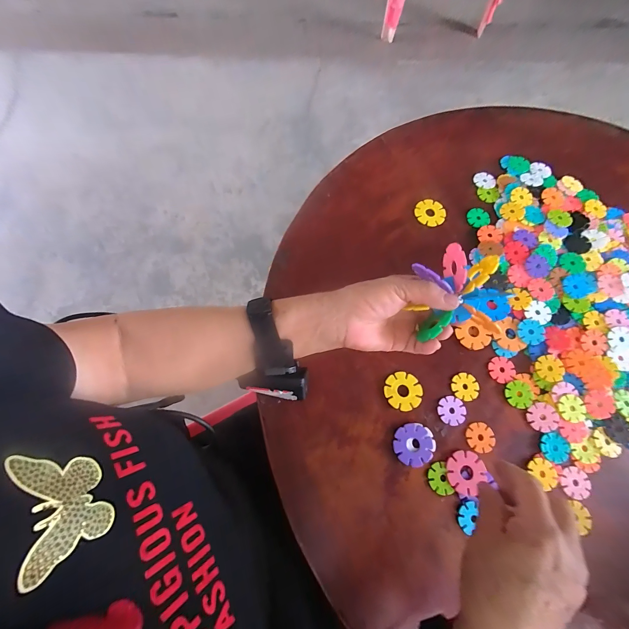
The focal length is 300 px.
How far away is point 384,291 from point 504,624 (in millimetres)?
228

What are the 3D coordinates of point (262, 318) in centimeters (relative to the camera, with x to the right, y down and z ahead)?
(-4.6, 0.4, 26.9)

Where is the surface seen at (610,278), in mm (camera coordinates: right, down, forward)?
(383, -46, 388)

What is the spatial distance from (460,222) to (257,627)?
1.592 feet

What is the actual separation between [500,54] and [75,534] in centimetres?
182.8

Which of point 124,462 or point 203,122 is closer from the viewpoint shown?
point 124,462

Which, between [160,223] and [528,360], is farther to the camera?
[160,223]

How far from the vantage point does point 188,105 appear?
1.101m

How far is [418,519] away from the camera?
1.017 feet

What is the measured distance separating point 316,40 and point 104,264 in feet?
4.320

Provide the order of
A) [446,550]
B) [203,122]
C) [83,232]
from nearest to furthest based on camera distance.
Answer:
1. [446,550]
2. [83,232]
3. [203,122]

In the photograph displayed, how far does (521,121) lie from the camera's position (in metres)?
0.481

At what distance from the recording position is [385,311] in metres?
0.268

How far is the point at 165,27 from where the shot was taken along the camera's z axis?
129.3cm

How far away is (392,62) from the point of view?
4.084ft

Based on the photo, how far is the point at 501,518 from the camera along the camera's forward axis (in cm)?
22.5

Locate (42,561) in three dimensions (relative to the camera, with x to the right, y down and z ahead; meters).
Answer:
(-0.124, 0.112, 0.136)

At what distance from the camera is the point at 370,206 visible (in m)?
0.429

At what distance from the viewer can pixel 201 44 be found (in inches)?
51.81

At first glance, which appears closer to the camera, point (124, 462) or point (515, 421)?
point (124, 462)

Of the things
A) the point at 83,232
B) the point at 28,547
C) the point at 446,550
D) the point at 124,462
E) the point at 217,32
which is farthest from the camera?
the point at 217,32

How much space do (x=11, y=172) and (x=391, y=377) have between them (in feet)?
4.618

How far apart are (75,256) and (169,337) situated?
3.130 ft
